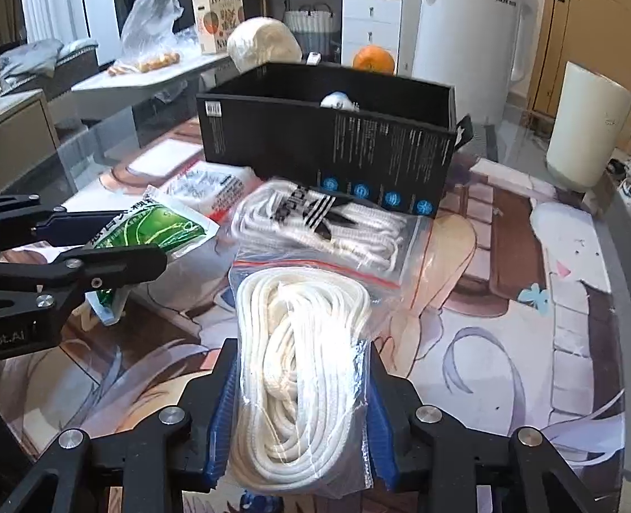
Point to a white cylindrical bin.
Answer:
(588,128)

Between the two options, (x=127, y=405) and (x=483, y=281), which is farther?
(x=483, y=281)

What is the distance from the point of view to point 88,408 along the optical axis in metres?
0.127

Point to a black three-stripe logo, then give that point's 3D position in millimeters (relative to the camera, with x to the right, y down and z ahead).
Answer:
(317, 218), at (1, -21, 190)

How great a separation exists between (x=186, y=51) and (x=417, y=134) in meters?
1.260

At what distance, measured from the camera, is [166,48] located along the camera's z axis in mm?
1024

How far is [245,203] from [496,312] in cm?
15.8

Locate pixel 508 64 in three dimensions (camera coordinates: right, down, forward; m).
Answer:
(0.257, -0.253, 0.354)

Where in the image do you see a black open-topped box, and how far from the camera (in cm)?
(328, 139), 20.7 cm

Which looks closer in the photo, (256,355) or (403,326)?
(256,355)

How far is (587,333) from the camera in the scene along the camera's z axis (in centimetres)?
16.4

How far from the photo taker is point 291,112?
20.2cm

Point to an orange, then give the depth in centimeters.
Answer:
(374,60), 44.6 centimeters

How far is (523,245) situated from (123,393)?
0.874ft

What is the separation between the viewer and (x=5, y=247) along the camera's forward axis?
0.130 meters

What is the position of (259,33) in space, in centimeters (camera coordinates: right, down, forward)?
(-8.6, -36.1, 47.0)

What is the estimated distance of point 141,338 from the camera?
6.26 inches

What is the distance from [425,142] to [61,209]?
209 millimetres

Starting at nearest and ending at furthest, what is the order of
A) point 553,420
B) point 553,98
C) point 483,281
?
point 553,420, point 483,281, point 553,98

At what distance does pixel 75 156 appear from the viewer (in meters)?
0.321

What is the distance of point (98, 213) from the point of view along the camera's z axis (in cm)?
16.1
